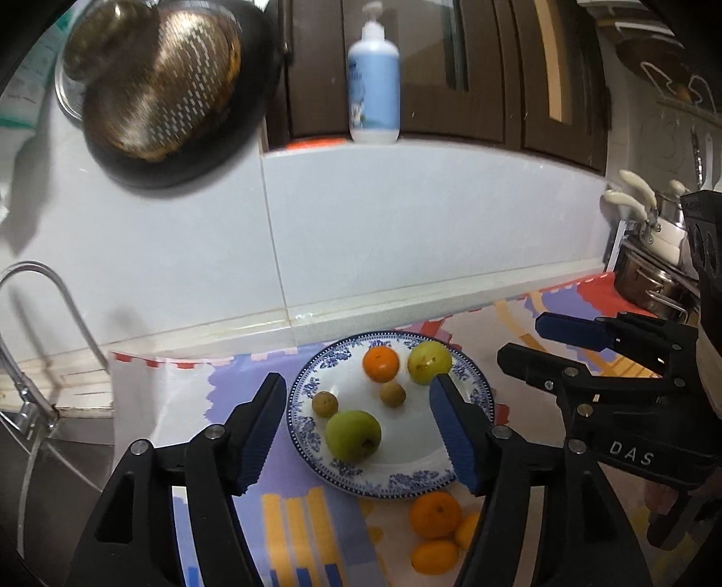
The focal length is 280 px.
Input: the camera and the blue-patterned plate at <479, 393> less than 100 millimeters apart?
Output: No
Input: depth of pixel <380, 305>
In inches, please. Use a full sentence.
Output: Pixel <380, 305> sits 14.4 inches from the camera.
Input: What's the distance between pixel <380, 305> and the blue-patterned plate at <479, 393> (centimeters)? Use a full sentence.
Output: Taking depth into account, pixel <380, 305> and the blue-patterned plate at <479, 393> are 16.9 centimeters apart.
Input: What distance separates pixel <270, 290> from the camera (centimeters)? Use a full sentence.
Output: In camera coordinates, pixel <270, 290> has a depth of 32.2 centimeters.
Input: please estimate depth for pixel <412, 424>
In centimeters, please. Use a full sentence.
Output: The distance from the camera to pixel <412, 424> is 25.8 centimeters.
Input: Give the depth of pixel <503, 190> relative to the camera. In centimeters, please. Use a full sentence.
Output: The camera is separated from pixel <503, 190> by 32.5 centimeters.
